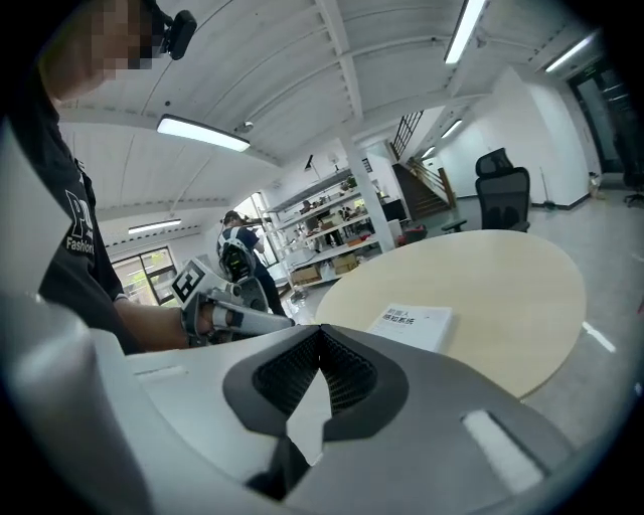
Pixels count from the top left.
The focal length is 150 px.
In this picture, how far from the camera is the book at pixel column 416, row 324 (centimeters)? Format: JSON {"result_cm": 31.9}
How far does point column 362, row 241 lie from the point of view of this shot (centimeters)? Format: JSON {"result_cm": 255.4}
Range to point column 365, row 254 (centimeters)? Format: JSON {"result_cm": 283.1}
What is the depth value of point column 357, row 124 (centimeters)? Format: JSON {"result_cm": 238.4}
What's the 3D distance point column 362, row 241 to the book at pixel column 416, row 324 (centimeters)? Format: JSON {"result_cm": 231.0}
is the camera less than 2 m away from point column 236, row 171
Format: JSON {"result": false}
